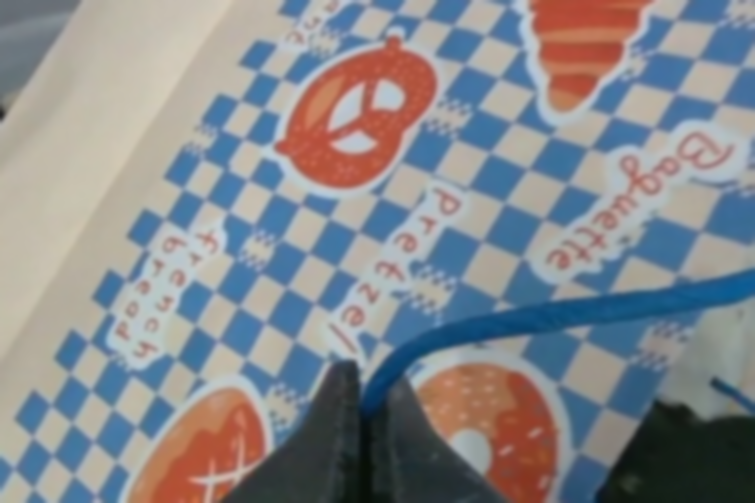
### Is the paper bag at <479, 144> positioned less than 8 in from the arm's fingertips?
Yep

